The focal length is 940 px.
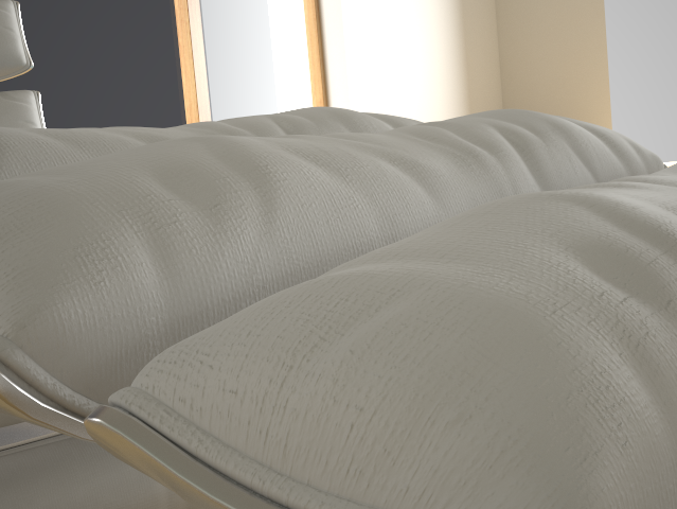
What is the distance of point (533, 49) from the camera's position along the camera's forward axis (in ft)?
20.3

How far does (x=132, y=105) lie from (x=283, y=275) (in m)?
3.30

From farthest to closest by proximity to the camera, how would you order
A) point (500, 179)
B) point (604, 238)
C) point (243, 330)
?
point (500, 179) → point (604, 238) → point (243, 330)

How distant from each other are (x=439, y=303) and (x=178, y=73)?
3.65 m

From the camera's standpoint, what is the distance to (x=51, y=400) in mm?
265

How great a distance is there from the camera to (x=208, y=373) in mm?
217

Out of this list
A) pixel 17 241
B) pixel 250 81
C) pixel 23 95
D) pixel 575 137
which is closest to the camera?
pixel 17 241

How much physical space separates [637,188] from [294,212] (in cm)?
13

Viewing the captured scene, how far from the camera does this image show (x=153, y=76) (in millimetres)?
3596

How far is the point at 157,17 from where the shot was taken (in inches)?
142

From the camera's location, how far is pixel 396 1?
5.03 metres

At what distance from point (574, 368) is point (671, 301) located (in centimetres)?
6

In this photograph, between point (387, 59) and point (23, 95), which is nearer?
point (23, 95)

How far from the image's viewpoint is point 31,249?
28 cm

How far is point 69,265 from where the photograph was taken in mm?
277

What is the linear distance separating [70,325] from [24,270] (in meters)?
0.02

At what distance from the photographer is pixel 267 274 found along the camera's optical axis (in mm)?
335

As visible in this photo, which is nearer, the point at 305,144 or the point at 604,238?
the point at 604,238

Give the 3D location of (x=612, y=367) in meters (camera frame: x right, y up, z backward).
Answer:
(0.06, -0.02, -0.20)

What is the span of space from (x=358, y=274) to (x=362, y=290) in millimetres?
11

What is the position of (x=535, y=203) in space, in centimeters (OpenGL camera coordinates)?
(6, 2, -29)

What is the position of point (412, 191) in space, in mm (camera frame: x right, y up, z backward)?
(34, 29, -424)

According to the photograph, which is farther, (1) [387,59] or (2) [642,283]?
(1) [387,59]
